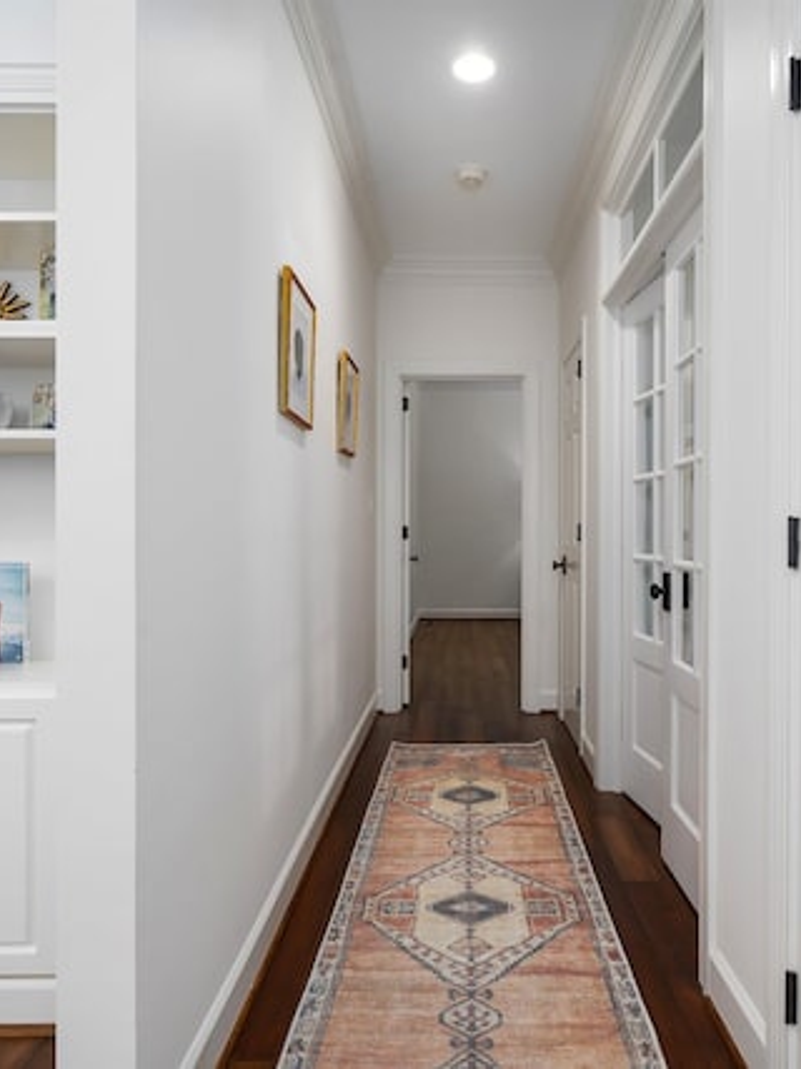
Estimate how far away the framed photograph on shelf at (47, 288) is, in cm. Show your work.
Opposite edges: (47, 250), (47, 319)
Physical size ≈ 17.6 cm
Apparent size = 319 - 250 = 69 px
Focal length ≈ 730 px
Distance = focal length * physical size / apparent size = 730 * 17.6 / 69 = 186.2 cm
